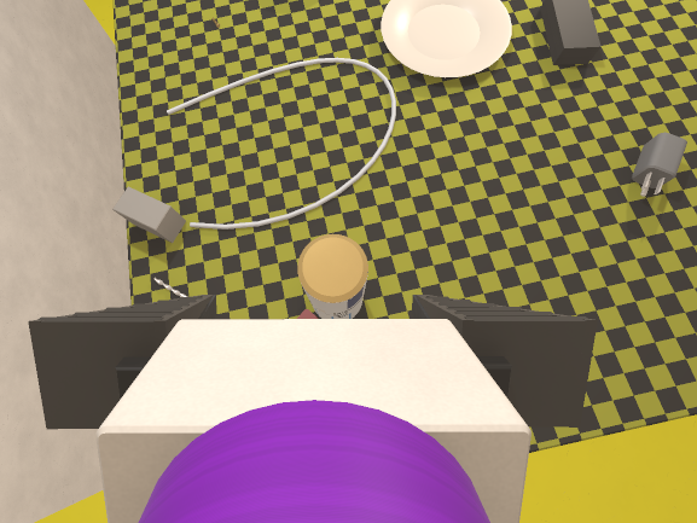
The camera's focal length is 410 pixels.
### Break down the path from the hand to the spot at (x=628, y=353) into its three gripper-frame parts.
Right by 11.8 inches, down by 5.5 inches, forward by 8.1 inches.

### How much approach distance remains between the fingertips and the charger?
10.7 inches.

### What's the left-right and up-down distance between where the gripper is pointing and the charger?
Right by 13.8 inches, up by 1.5 inches.

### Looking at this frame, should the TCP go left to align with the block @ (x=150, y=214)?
Yes.

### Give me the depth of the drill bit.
17.5 inches.

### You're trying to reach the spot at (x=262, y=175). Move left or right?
Left.

